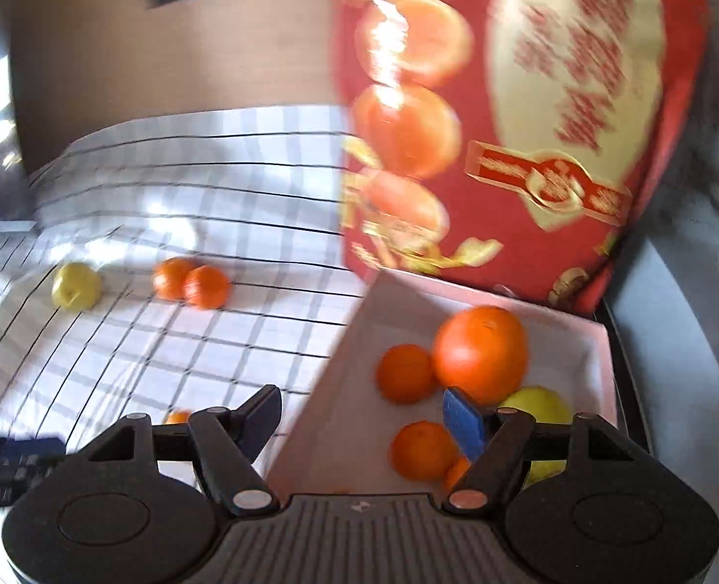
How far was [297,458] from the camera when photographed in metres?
0.202

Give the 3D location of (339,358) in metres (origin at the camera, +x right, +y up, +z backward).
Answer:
(-0.013, -0.044, -0.240)

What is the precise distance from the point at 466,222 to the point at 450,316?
2.99 inches

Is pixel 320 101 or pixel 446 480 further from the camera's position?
pixel 320 101

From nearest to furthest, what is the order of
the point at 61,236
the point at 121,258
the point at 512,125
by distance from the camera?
1. the point at 512,125
2. the point at 121,258
3. the point at 61,236

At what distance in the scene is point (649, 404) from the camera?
20.6 cm

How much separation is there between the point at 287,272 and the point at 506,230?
22.9 cm

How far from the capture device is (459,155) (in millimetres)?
232

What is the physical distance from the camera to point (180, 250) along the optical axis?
14.22 inches

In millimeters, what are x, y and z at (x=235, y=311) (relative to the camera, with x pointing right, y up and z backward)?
(-121, -18, -345)

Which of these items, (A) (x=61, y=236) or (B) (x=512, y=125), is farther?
(A) (x=61, y=236)

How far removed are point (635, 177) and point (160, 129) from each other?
0.475 metres

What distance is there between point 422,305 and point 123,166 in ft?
1.322

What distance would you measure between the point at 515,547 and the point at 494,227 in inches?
9.35

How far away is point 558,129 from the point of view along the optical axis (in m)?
0.192

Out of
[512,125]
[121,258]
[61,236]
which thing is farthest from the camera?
[61,236]

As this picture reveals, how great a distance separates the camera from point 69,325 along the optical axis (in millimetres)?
326

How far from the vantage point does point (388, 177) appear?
0.275 meters

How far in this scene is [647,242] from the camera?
239mm

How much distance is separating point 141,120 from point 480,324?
0.436 m

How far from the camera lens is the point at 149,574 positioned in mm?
33

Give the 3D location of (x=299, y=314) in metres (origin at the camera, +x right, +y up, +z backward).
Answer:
(-0.057, -0.021, -0.343)

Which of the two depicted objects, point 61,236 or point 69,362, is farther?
point 61,236
